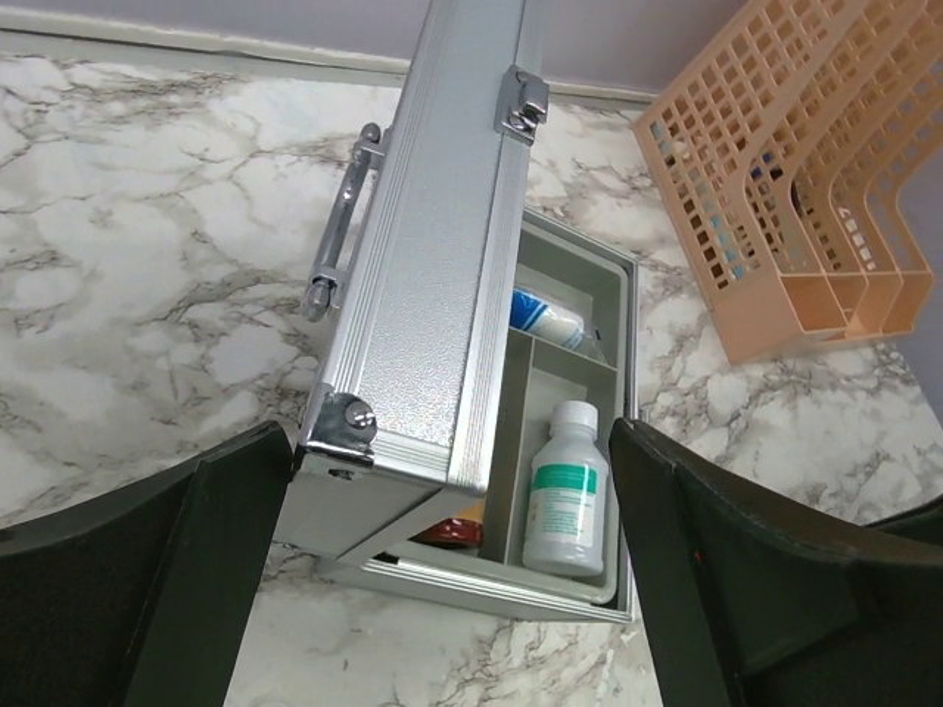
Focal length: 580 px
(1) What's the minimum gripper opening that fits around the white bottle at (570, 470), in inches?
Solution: Somewhere near 1.7in.
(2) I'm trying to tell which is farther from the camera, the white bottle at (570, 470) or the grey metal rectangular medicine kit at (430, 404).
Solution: The white bottle.
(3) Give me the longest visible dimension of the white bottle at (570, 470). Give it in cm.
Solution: Best guess, 10.4cm.
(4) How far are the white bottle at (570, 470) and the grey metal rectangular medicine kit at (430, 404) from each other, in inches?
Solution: About 8.7in apart.
